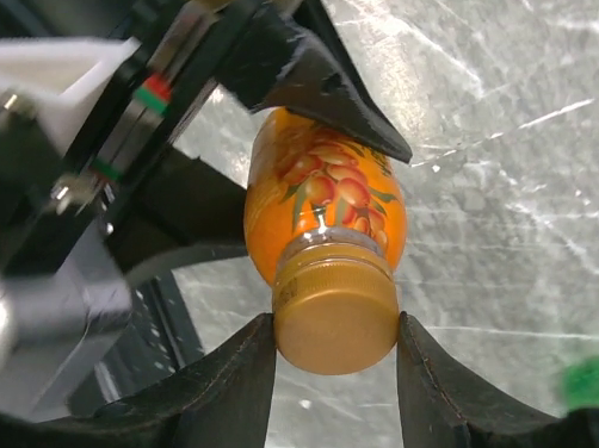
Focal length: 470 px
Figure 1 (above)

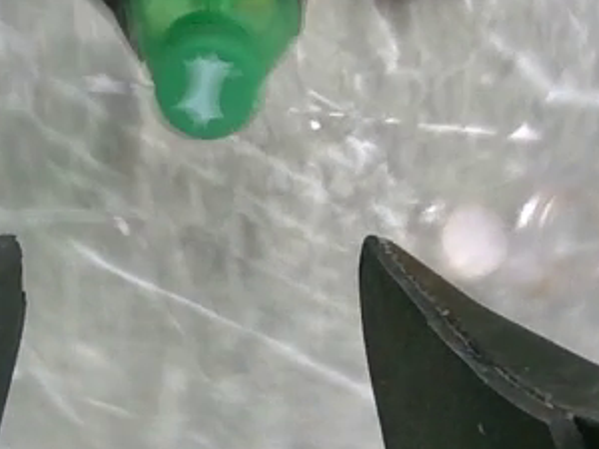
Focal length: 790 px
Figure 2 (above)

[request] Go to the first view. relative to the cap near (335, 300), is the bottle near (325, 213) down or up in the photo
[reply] up
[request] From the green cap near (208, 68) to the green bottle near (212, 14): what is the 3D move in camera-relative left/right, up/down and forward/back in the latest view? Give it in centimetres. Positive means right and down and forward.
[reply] (0.1, -1.7, 1.5)
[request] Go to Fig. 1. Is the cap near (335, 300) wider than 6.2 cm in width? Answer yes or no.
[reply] no
